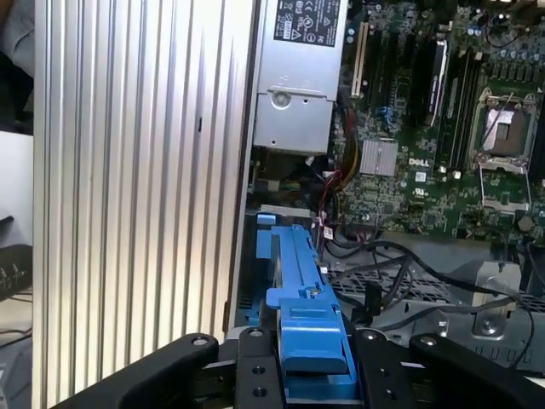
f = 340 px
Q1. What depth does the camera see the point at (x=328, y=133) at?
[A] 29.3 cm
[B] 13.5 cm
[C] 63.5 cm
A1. A

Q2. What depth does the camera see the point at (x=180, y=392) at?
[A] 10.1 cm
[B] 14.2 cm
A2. A

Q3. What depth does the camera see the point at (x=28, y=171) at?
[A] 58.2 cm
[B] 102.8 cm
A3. A

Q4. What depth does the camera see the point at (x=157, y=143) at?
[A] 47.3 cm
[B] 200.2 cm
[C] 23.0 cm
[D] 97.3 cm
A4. A

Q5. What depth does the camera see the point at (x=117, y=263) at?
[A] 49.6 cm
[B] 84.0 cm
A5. A

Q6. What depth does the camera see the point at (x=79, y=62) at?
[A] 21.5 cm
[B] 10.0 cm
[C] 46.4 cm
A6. C

